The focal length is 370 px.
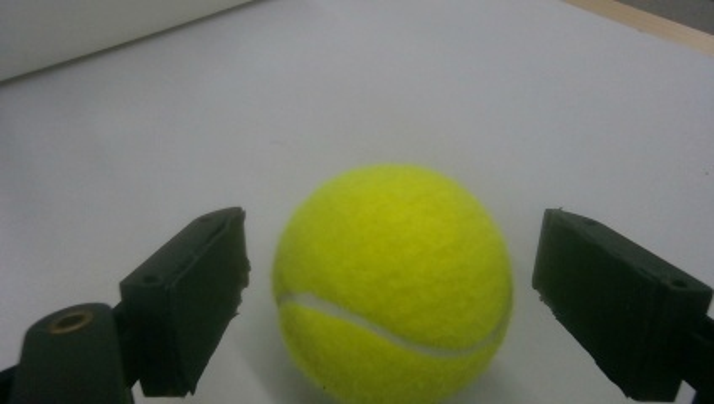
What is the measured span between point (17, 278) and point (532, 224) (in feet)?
0.699

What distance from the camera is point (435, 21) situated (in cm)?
27.3

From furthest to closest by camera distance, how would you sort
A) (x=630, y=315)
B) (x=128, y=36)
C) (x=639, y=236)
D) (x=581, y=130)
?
(x=128, y=36) > (x=581, y=130) > (x=639, y=236) > (x=630, y=315)

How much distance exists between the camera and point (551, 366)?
0.419 ft

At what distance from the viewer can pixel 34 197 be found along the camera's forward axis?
16.5 cm

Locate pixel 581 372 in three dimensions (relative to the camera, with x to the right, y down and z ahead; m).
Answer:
(0.079, 0.060, 0.127)

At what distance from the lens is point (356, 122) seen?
0.661 ft

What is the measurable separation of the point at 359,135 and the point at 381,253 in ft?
0.409

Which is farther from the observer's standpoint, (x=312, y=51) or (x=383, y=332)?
(x=312, y=51)

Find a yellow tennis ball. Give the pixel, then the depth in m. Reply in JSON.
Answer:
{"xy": [393, 278], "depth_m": 0.078}

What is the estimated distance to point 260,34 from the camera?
0.833ft

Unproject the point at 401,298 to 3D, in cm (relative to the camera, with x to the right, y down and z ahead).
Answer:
(1.0, 2.1, 7.8)

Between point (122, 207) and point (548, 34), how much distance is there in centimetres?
29.3

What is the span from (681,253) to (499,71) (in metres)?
0.140

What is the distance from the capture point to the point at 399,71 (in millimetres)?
232

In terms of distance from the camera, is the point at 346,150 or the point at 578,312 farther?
the point at 346,150

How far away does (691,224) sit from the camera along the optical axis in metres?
0.166

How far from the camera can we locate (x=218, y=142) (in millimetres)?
190
